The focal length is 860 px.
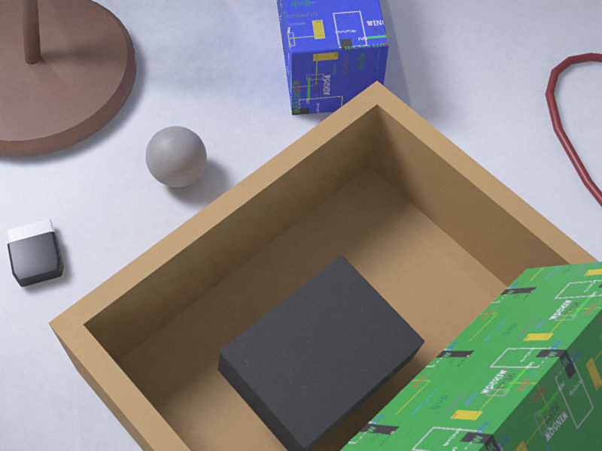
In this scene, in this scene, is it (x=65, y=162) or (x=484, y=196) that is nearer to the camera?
(x=484, y=196)

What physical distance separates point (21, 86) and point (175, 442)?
0.322m

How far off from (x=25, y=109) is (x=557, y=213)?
0.390 metres

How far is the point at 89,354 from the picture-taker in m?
0.474

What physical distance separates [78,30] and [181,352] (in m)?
0.279

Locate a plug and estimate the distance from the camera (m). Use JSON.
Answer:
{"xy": [34, 253], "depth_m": 0.577}

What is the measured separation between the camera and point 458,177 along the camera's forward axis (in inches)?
21.31

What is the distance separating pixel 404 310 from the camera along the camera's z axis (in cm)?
56.7

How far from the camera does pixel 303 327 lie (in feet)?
1.594

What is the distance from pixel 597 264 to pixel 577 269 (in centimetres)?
1.1

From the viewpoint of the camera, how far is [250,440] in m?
0.523

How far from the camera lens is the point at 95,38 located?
0.667 m

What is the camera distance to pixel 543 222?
20.41 inches

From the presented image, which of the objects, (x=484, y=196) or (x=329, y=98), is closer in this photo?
(x=484, y=196)

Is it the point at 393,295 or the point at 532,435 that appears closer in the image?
the point at 532,435

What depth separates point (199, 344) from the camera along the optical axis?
55.5 centimetres

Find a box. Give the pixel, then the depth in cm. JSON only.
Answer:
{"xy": [318, 355], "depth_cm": 47.9}

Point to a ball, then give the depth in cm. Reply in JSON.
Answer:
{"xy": [176, 156], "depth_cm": 58.5}

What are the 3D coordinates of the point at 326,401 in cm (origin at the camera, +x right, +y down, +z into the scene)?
(1.4, 9.5, 46.8)

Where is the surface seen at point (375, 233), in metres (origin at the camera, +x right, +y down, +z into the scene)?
(0.051, 0.005, 0.597)
